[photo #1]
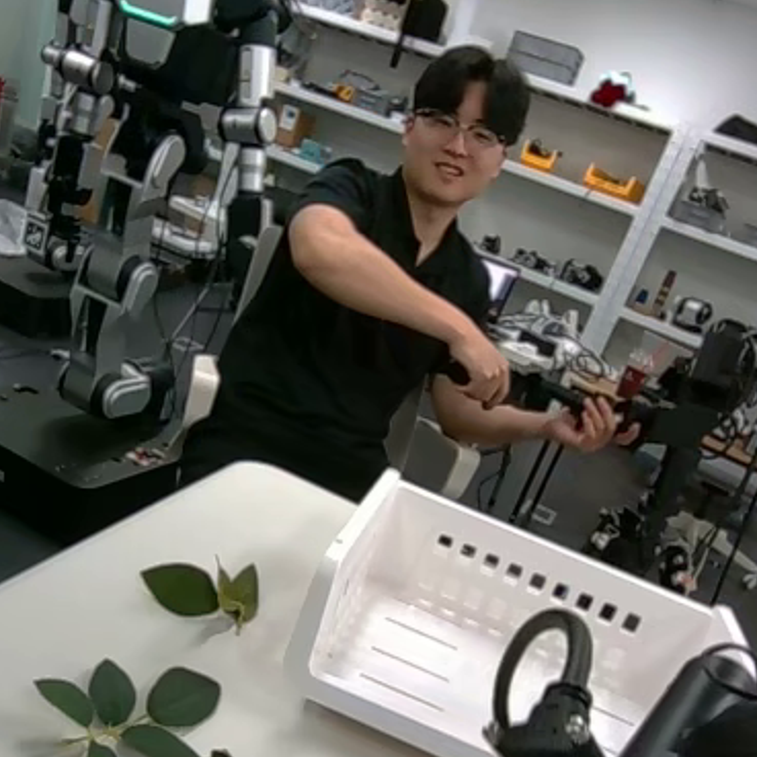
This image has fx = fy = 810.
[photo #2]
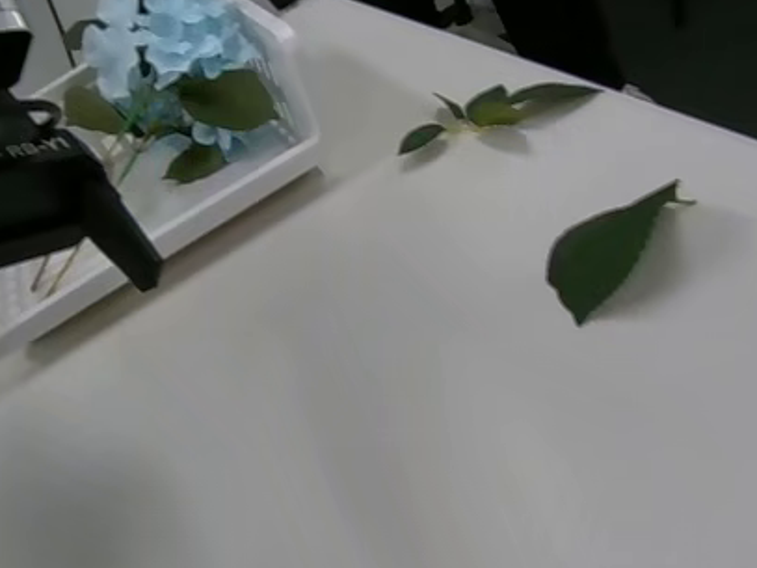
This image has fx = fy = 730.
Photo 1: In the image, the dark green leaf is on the left.
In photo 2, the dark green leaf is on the left.
